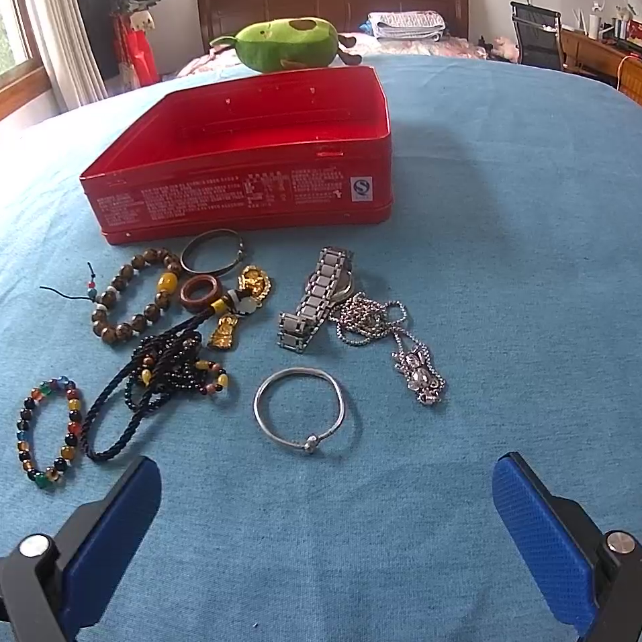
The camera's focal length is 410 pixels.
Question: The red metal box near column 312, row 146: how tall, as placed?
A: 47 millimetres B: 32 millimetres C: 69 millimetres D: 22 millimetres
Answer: C: 69 millimetres

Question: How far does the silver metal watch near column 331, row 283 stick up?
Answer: 19 millimetres.

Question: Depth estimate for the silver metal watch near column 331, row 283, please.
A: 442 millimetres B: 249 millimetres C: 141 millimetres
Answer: B: 249 millimetres

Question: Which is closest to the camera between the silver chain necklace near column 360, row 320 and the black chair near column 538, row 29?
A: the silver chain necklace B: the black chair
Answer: A: the silver chain necklace

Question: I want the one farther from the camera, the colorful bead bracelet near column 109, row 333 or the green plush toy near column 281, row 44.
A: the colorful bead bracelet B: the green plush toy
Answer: B: the green plush toy

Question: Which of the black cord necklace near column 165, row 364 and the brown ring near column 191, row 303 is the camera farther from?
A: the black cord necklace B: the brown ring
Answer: B: the brown ring

